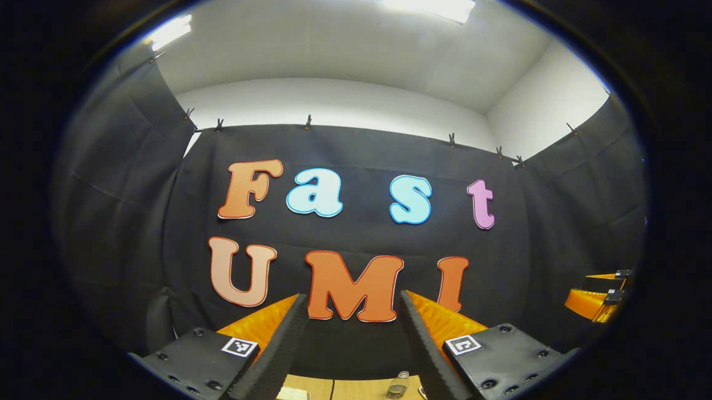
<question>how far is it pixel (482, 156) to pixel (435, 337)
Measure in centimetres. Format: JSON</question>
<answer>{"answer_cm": 112.0}</answer>
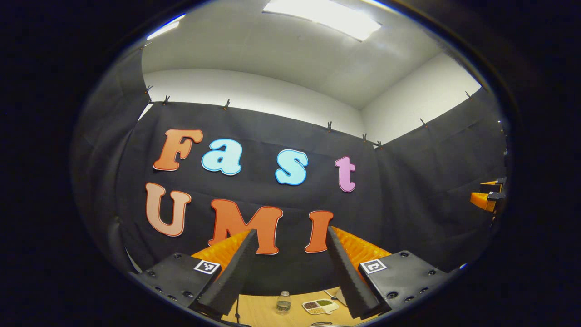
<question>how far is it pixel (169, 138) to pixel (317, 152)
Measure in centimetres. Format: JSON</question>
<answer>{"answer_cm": 81.3}</answer>
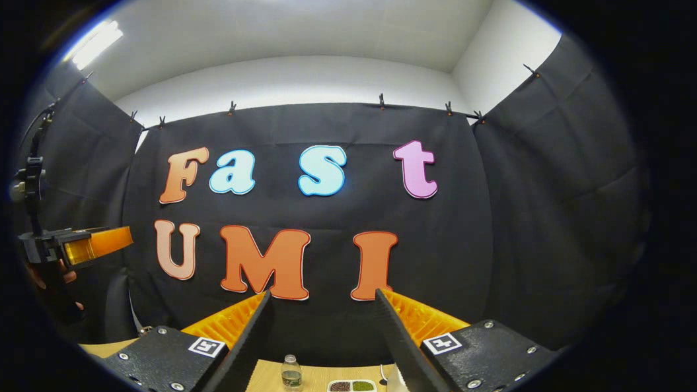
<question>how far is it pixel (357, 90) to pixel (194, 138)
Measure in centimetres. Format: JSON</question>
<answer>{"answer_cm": 103.5}</answer>
